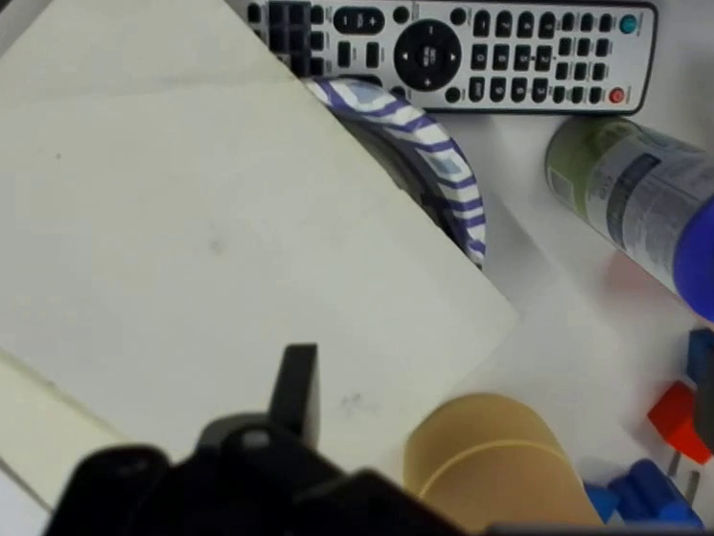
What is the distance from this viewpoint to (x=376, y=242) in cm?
31.1

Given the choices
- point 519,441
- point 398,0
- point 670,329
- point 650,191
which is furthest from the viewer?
point 670,329

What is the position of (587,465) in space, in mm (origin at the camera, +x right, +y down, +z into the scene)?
(142, 121, 424)

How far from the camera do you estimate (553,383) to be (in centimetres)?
40.1

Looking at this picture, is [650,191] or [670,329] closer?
[650,191]

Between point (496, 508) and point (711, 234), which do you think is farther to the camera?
point (496, 508)

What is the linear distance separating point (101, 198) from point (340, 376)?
13.1cm

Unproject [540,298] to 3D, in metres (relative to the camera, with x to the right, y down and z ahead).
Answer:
(0.100, 0.017, 0.382)

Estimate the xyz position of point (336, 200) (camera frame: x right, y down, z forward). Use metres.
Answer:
(-0.009, -0.029, 0.306)

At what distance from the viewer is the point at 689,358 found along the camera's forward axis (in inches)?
16.04

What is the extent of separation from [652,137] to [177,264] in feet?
0.699

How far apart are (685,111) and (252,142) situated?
0.725 ft

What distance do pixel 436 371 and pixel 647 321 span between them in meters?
0.142

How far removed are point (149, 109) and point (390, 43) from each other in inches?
4.17

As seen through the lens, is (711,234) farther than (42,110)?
No

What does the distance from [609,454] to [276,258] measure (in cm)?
25.1

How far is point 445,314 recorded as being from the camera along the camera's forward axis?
32.5 centimetres

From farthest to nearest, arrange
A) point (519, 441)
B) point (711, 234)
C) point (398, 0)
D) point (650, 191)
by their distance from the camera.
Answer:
point (519, 441) > point (398, 0) > point (650, 191) > point (711, 234)

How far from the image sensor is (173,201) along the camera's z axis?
300 millimetres

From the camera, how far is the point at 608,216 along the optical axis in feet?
1.003

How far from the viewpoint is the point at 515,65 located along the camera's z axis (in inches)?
12.48

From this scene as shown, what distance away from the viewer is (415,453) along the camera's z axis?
0.394 meters

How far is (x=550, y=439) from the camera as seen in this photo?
360mm
